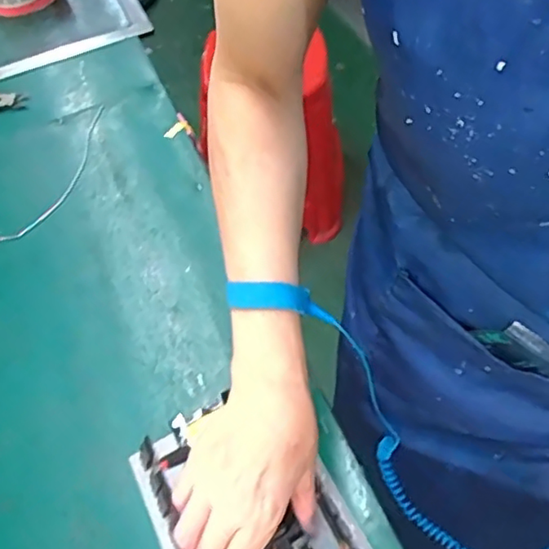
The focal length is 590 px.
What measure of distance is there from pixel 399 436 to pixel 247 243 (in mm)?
261

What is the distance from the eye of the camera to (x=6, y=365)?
1.844 ft

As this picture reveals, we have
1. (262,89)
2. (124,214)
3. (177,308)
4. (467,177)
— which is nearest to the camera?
(467,177)

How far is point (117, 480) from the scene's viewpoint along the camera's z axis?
510 millimetres

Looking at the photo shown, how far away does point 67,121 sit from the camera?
75.3 cm

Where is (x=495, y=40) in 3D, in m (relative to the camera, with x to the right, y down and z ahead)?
(0.073, -0.078, 0.192)

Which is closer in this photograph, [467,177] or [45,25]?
[467,177]

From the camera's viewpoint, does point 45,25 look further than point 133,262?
Yes

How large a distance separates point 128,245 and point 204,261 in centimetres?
8.9

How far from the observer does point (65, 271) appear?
0.613 m

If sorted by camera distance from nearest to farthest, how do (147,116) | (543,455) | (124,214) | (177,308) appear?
(543,455) → (177,308) → (124,214) → (147,116)

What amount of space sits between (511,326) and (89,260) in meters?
0.431

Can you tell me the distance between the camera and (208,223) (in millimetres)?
643

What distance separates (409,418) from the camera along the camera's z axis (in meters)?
0.560

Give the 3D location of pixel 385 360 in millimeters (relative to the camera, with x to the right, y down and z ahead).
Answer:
(90, 69, 502)

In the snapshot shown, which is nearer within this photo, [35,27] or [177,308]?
[177,308]

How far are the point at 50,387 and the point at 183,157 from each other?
302 millimetres

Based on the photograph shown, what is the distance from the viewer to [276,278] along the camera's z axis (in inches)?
16.15

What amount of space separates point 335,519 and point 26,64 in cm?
73.2

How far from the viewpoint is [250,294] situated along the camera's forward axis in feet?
1.346

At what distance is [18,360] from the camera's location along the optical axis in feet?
1.856

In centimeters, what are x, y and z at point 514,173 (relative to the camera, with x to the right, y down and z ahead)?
(9.4, -4.1, 23.4)

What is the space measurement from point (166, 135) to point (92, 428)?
14.41 inches
